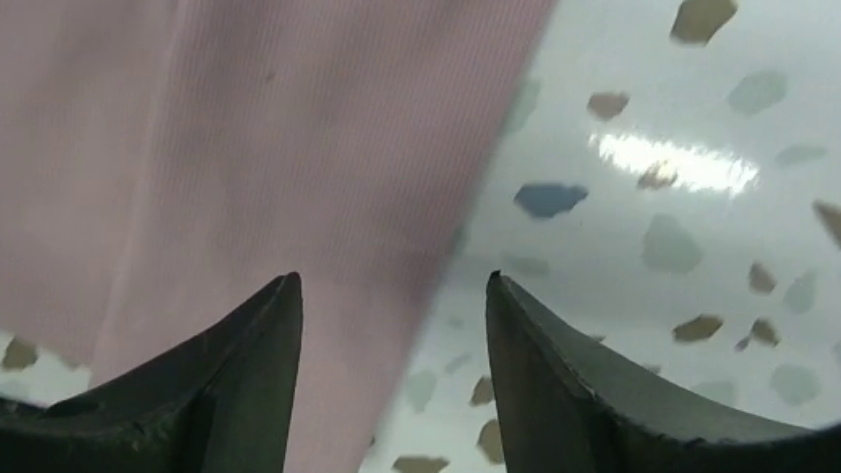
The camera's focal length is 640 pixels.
Euclidean distance to the pink fabric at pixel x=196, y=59 from fingertips: 90 mm
